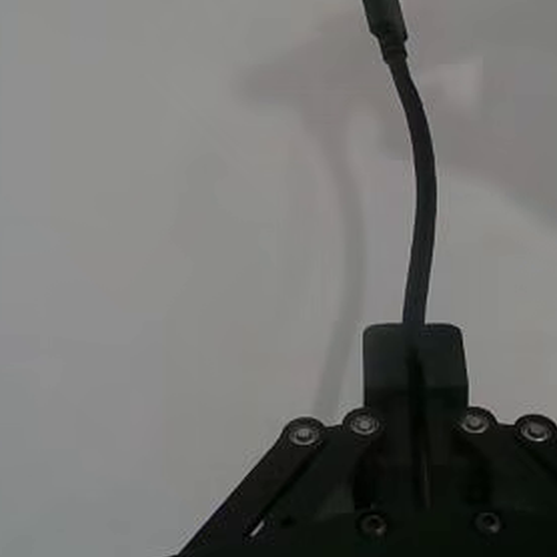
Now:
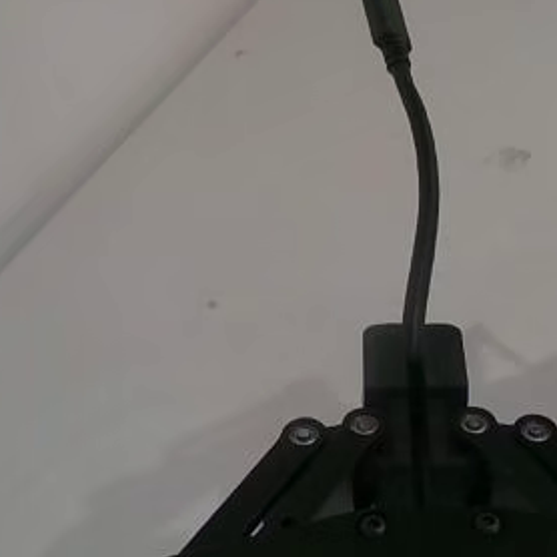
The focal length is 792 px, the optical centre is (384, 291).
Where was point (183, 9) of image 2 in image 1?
out of view
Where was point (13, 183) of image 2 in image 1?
out of view
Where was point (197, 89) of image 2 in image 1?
out of view
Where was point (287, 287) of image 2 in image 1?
out of view
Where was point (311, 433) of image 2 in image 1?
on the gripper
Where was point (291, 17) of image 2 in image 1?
out of view
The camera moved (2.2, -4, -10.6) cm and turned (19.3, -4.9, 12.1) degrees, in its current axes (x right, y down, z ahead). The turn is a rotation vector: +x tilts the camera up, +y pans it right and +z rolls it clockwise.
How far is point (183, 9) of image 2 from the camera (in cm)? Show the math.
Same point in image 1: out of view, so can't triangulate
Estimated depth: about 68.7 cm
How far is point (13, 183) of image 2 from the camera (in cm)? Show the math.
Same point in image 1: out of view, so can't triangulate
Estimated depth: about 55.9 cm
